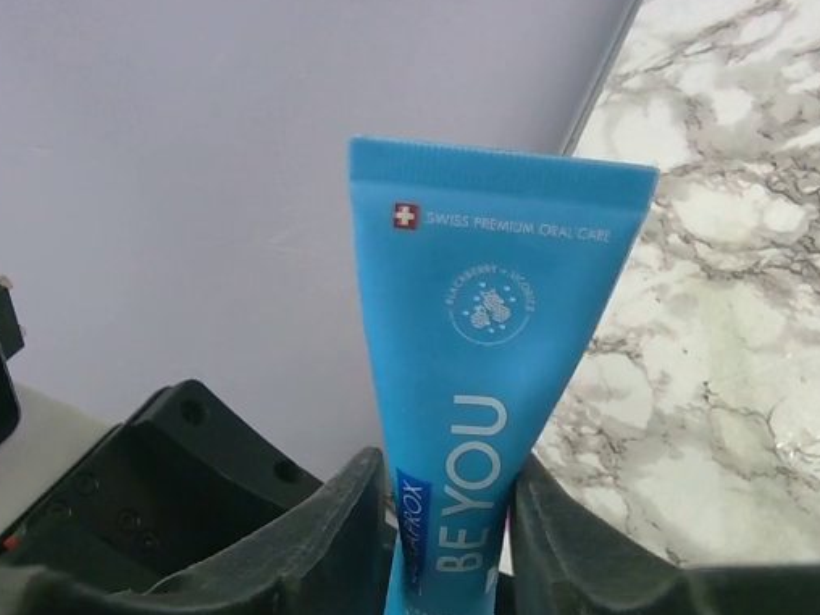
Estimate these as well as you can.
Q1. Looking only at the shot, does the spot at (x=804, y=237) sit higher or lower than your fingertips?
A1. Higher

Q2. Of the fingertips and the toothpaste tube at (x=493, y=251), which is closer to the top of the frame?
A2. The toothpaste tube at (x=493, y=251)

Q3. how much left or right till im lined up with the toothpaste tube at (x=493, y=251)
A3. Right by 0.4 in

